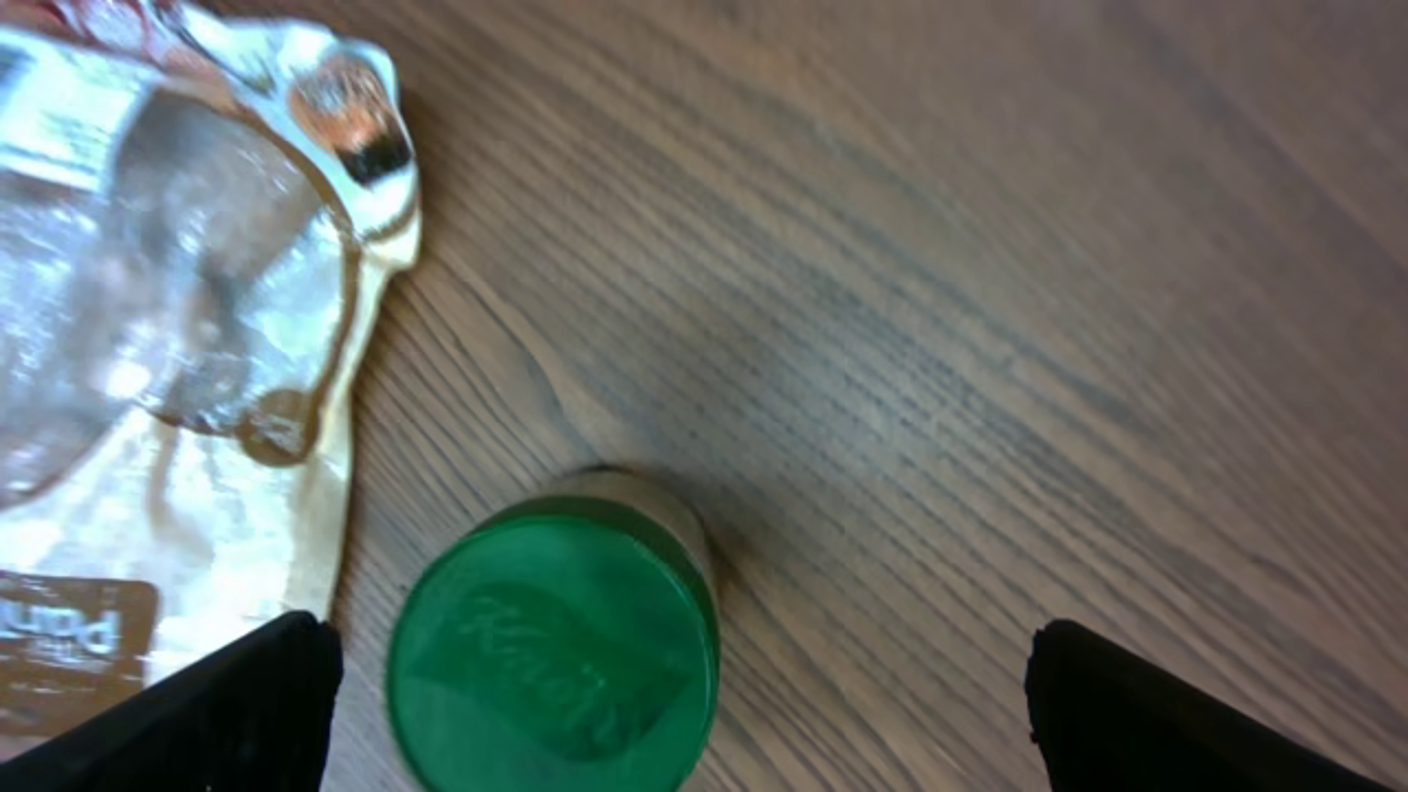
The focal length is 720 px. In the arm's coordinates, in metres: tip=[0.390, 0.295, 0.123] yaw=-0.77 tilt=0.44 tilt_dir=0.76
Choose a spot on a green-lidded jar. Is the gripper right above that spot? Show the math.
Green-lidded jar: at (555, 641)
Where the gripper would land: (692, 567)
Offset right in the picture ≈ -0.027 m
Offset up in the picture ≈ -0.012 m
Picture right, in the arm's axes = (cos(yaw), sin(yaw)) = (cos(-0.77), sin(-0.77)) = (0.718, -0.696)
Picture up, in the arm's axes = (-sin(yaw), cos(yaw)) = (0.696, 0.718)
Move = offset right × picture right + offset up × picture up = -0.027 × (0.718, -0.696) + (-0.012) × (0.696, 0.718) = (-0.028, 0.010) m
Target = tip + move = (0.390, 0.295) + (-0.028, 0.010) = (0.362, 0.305) m
Length of the move = √((-0.028)² + 0.010²) = 0.030 m
Lined up (within 0.02 m)? 0.030 ≥ 0.02, so no
